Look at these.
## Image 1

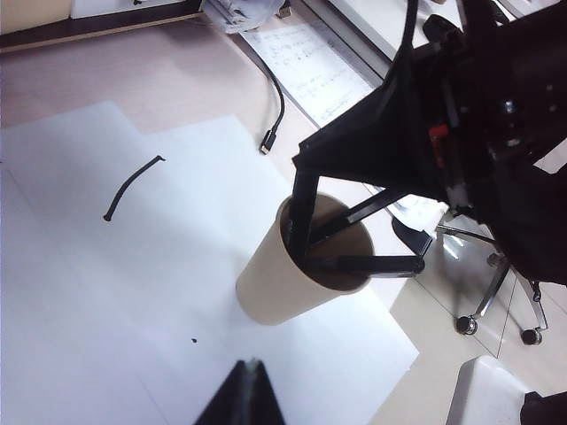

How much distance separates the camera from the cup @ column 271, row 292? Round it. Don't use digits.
Twenty-seven centimetres

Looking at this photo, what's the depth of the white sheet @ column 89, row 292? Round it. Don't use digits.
Twenty-six centimetres

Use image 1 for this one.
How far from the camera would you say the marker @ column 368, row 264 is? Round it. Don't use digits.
Twenty-five centimetres

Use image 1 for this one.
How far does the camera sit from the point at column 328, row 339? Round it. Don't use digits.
Thirty-three centimetres

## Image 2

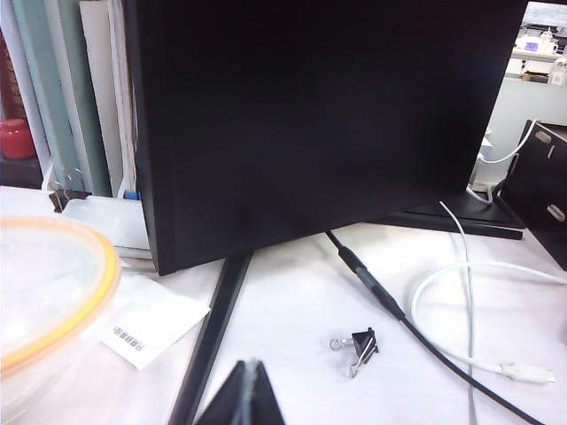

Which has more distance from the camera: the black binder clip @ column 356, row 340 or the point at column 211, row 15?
The black binder clip @ column 356, row 340

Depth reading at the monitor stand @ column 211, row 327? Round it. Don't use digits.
Thirty-two centimetres

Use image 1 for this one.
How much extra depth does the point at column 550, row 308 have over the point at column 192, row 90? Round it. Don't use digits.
One hundred sixty-two centimetres

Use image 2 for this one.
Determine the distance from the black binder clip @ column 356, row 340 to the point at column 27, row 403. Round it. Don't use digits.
Twenty-two centimetres

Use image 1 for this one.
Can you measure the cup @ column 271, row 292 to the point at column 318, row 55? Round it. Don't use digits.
Forty-two centimetres

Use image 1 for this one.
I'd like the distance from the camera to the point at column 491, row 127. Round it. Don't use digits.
Sixteen centimetres

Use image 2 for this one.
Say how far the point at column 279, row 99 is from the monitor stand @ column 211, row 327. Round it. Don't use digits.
Eighteen centimetres

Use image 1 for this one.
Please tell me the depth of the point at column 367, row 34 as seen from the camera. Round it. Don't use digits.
Fifty-eight centimetres

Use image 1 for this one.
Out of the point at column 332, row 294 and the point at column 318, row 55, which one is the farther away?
The point at column 318, row 55

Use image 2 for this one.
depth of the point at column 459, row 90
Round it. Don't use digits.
Thirty-eight centimetres

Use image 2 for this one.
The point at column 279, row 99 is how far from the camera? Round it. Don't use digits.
Twenty-eight centimetres

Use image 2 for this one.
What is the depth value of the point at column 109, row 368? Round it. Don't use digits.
Twenty-eight centimetres

